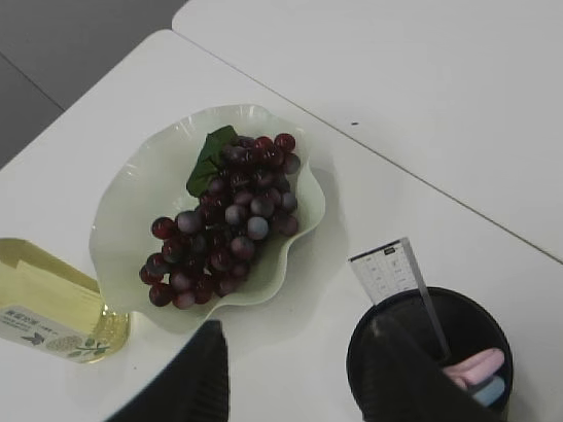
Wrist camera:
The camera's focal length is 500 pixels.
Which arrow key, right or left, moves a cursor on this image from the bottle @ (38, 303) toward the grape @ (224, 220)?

right

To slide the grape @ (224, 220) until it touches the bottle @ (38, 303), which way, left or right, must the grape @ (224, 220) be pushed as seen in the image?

left

